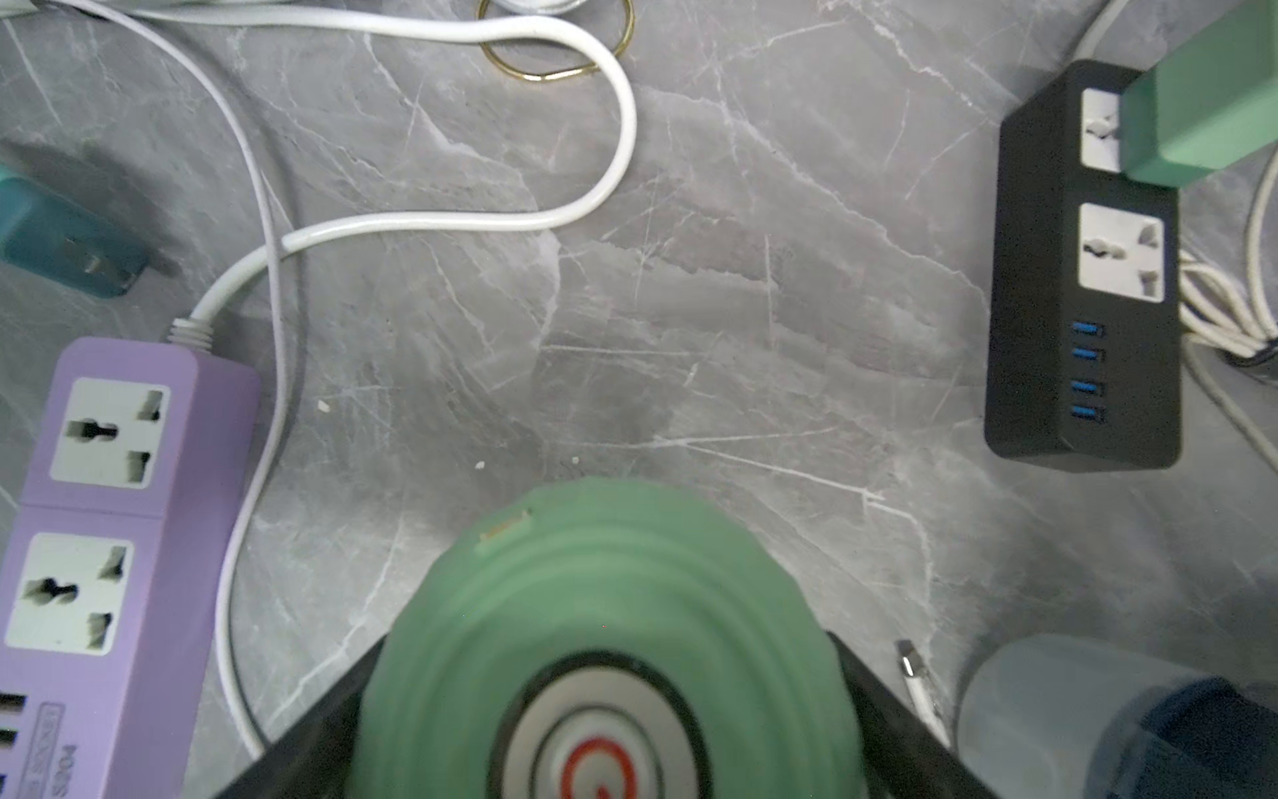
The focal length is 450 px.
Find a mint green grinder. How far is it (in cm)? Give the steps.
Location: (610, 653)
Endpoints: (387, 638), (828, 638)
Apparent size = 828 − 387 = 441 px
Real size ≈ 6.9 cm
Distance from the camera = focal length × real size / apparent size = 450 × 6.9 / 441 = 7.0 cm
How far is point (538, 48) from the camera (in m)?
0.216
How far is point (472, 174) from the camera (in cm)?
20.5
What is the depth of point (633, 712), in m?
0.062
